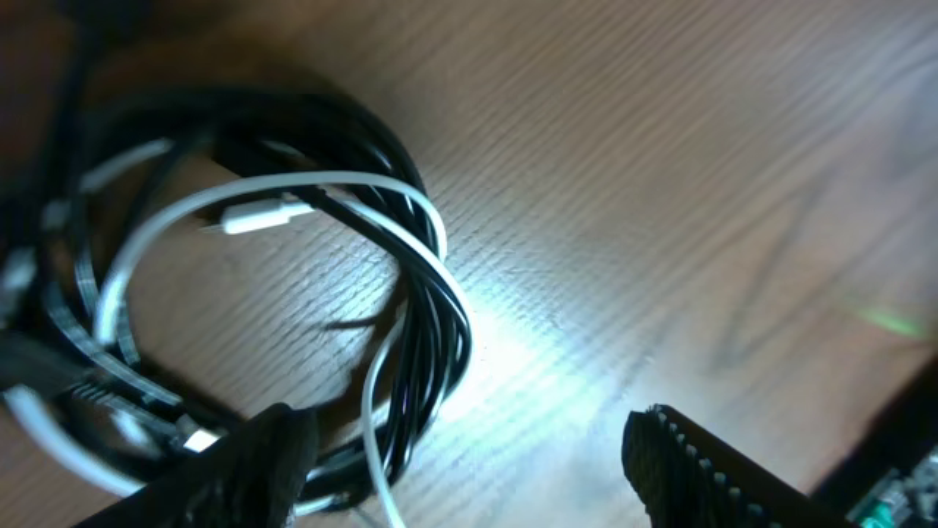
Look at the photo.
Q: State the distance between the gripper fingertips and the white plug. (in inches)
A: Around 3.3in, I'd say.
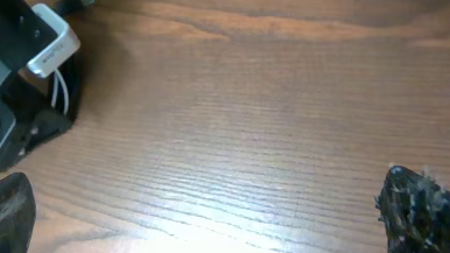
Q: State the distance between the gripper fingertips and the white plug. (in inches)
A: Around 8.8in, I'd say.
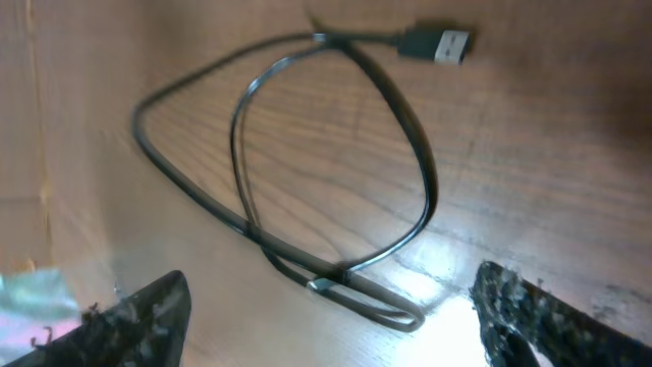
Q: State the distance between the gripper fingertips and the black USB plug. (in inches)
A: Around 5.3in, I'd say.
